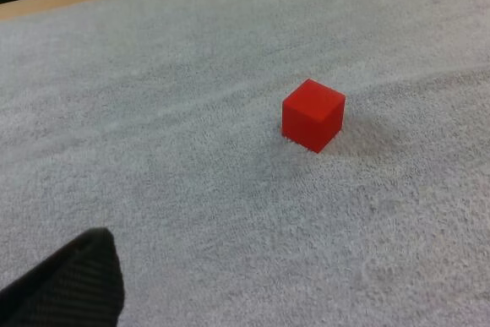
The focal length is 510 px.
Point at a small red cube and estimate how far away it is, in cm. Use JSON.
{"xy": [313, 111], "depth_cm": 41.4}
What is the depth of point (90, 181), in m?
0.410
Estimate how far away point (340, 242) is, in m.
0.365
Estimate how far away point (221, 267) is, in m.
0.353
